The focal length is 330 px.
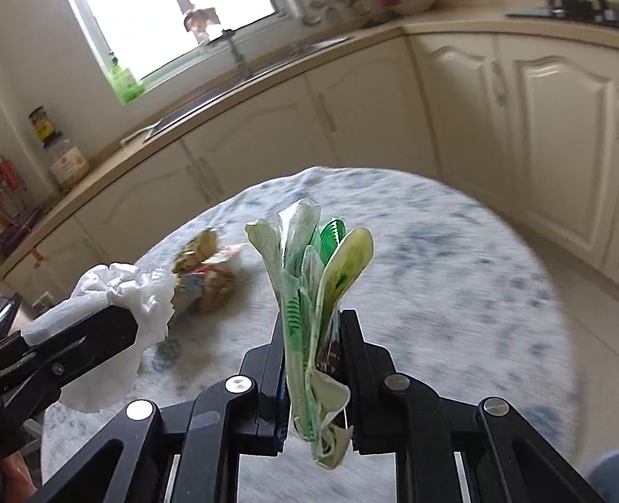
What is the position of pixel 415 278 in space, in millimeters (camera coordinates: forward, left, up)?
(242, -81, -21)

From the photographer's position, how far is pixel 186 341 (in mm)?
289

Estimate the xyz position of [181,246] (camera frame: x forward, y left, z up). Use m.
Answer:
(0.434, 0.179, 0.005)

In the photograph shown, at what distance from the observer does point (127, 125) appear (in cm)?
117.7

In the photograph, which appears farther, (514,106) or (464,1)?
(464,1)

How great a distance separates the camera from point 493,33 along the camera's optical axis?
610 millimetres

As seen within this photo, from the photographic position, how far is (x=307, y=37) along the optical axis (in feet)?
4.21

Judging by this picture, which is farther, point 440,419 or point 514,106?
point 514,106

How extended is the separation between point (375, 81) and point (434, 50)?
0.762 feet

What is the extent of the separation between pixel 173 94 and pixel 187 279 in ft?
4.02

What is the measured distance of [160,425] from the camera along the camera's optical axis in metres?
0.07

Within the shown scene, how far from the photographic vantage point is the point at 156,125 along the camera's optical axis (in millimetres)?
1091

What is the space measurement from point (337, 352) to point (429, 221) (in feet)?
0.71

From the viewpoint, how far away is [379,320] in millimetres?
228

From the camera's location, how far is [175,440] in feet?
0.21

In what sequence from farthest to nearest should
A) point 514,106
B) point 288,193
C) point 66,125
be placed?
point 66,125 → point 514,106 → point 288,193

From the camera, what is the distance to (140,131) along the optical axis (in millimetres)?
1131

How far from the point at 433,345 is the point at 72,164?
4.586ft

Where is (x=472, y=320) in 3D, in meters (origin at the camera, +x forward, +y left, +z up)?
(0.195, -0.108, -0.047)

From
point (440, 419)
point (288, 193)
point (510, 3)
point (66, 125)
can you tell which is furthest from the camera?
point (66, 125)

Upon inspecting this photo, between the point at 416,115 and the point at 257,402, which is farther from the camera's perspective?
the point at 416,115

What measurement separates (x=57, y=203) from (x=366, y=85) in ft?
3.89

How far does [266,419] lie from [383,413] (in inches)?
1.13
